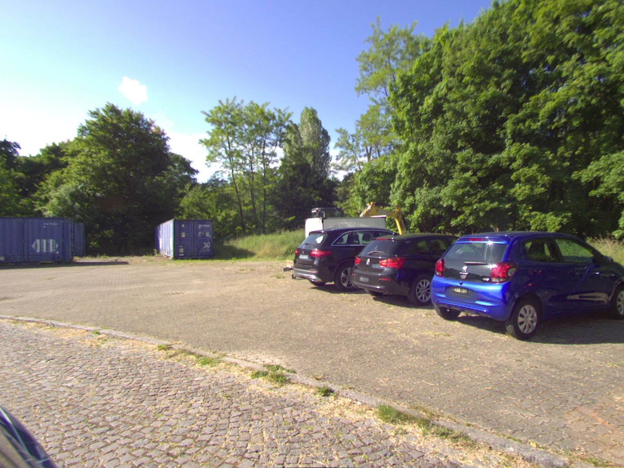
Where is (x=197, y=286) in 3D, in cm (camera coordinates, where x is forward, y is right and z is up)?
(1328, -386, -172)

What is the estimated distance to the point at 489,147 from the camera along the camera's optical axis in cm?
2213

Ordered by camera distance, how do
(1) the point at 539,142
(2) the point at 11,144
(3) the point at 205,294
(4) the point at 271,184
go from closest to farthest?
(3) the point at 205,294 < (1) the point at 539,142 < (4) the point at 271,184 < (2) the point at 11,144

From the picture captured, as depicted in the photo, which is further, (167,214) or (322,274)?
(167,214)

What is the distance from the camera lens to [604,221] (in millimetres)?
17942

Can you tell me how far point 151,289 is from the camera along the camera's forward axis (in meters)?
12.7

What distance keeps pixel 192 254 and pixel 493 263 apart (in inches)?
883

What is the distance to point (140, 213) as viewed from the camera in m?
37.9

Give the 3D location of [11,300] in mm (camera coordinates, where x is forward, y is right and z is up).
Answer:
(10880, -8263, -1780)

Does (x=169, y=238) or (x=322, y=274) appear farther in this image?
(x=169, y=238)

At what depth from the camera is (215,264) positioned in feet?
74.7

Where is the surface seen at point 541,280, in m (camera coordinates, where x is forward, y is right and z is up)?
(5.30, 3.17, -0.62)

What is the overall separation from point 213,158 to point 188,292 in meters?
30.9

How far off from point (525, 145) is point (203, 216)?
138 ft

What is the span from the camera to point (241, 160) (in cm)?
4314

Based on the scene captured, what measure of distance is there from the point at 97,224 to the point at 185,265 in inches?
705

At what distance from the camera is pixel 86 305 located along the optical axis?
940cm

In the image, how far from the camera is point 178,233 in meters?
25.0

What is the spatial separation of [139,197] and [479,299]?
38430 millimetres

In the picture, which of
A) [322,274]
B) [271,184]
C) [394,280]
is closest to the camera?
[394,280]

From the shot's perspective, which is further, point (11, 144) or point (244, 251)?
point (11, 144)

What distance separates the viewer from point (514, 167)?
76.7 feet

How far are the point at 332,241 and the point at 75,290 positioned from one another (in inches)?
347
